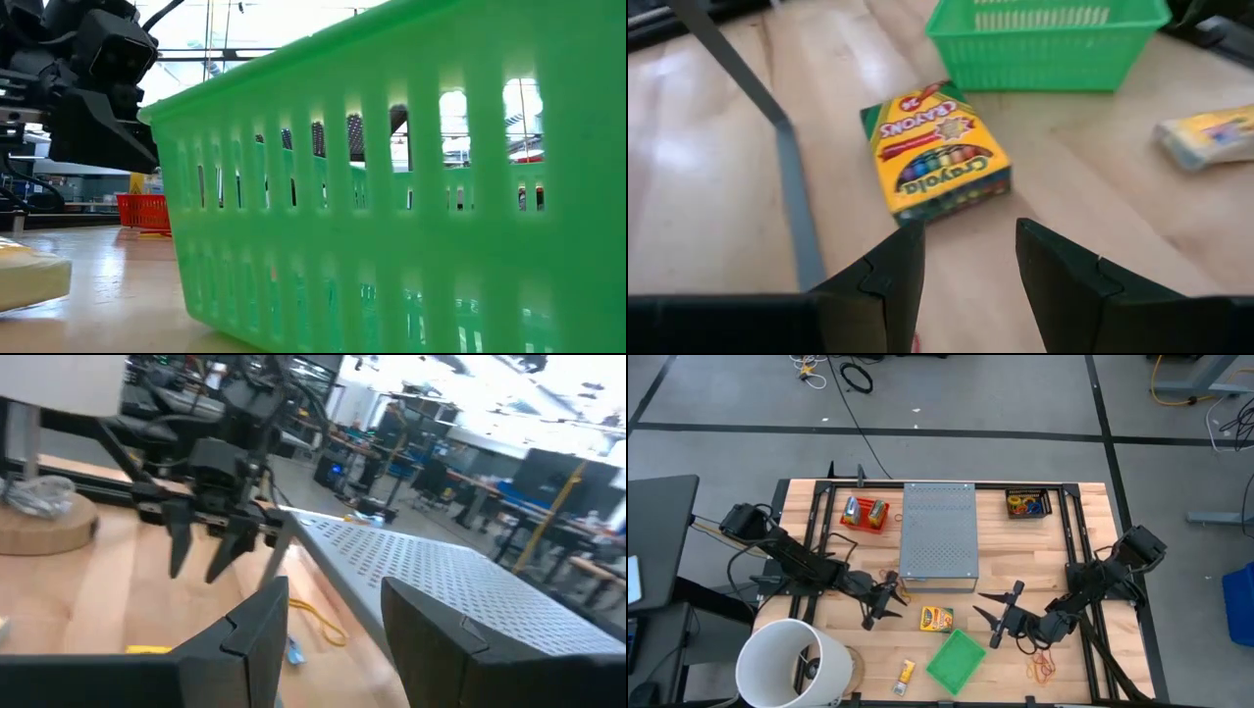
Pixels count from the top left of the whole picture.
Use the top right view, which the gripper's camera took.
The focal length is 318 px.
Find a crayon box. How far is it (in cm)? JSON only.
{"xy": [936, 147], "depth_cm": 19.4}
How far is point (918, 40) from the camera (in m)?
0.337
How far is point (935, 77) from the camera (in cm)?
28.7
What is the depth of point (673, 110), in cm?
33.7
